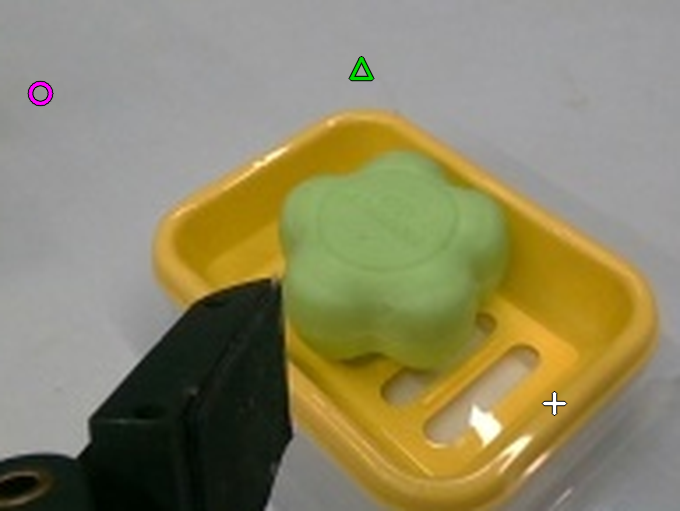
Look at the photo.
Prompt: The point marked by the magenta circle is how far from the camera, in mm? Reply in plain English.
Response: Somewhere near 348mm.

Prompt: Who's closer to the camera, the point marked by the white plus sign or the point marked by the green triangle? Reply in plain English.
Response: The point marked by the white plus sign, I think.

